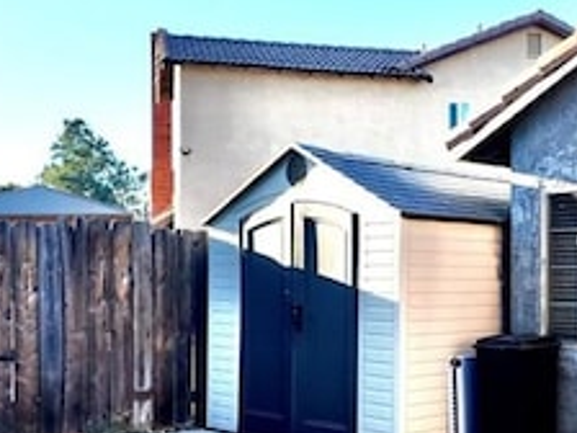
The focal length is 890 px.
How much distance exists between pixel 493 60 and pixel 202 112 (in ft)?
20.1

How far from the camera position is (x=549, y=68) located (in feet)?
23.0

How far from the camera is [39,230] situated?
8259 mm

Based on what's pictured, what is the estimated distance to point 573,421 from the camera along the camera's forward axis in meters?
6.89

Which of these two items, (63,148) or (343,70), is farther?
(63,148)

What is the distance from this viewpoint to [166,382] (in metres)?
8.86

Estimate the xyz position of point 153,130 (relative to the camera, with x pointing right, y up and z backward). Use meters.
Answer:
(-3.05, 1.97, -21.51)

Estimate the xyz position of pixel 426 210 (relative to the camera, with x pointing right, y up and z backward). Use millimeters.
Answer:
(1143, 52, -7240)

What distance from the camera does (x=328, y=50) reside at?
19.3 m

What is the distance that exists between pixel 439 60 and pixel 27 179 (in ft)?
128

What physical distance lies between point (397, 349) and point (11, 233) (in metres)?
3.55

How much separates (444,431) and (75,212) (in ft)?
59.4

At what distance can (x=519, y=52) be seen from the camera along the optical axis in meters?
18.8

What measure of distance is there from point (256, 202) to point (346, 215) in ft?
3.84

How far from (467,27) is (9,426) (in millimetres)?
15179

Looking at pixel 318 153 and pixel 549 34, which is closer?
pixel 318 153

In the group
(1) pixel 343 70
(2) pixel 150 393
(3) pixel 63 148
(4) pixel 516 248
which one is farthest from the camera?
(3) pixel 63 148

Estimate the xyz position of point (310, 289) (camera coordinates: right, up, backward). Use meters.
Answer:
(0.21, -0.64, -7.76)

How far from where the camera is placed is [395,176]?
798 cm

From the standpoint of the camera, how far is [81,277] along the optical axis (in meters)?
8.46

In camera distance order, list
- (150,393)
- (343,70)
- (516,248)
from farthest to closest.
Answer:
(343,70)
(150,393)
(516,248)

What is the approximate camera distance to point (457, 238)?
24.1ft

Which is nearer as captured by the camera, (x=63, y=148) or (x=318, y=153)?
(x=318, y=153)
